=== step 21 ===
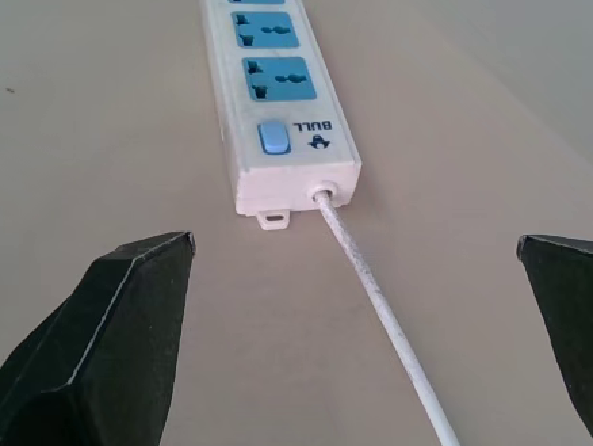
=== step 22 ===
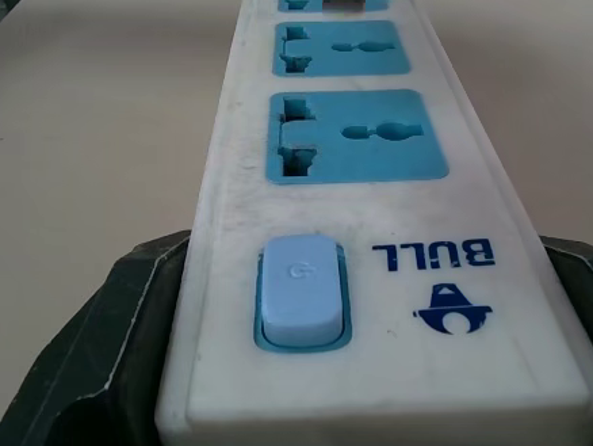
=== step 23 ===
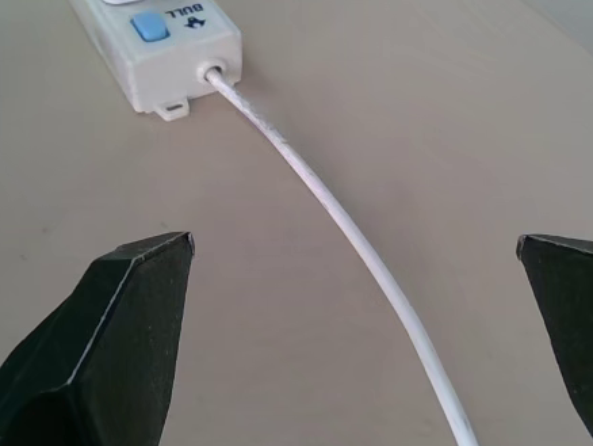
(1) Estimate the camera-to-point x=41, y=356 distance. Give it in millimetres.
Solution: 63mm.
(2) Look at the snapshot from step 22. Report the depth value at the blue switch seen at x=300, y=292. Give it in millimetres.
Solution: 71mm.
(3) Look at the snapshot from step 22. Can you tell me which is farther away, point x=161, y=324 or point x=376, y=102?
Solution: Point x=376, y=102.
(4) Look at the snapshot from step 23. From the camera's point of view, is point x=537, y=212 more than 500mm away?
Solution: No.
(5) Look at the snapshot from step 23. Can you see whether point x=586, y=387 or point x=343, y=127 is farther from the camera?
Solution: Point x=343, y=127.
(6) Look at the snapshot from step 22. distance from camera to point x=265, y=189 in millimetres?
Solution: 92mm.
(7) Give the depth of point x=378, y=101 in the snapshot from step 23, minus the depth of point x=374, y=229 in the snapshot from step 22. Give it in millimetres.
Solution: 222mm.
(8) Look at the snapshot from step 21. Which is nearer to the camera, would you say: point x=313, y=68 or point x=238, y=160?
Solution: Point x=238, y=160.
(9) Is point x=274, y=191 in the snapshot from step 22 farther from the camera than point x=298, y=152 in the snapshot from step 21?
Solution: No.
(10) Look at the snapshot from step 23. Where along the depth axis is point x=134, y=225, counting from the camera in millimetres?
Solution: 238mm.
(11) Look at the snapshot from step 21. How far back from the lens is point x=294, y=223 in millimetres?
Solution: 271mm.
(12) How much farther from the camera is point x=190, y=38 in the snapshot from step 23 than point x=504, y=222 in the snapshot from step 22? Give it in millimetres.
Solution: 171mm.
